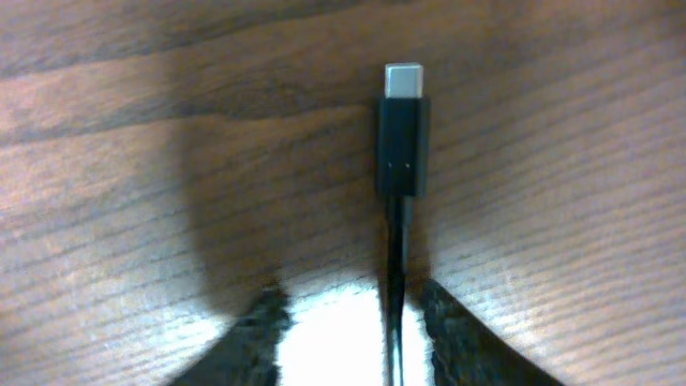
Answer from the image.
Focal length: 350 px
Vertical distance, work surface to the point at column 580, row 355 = 0 mm.
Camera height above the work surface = 85 mm.
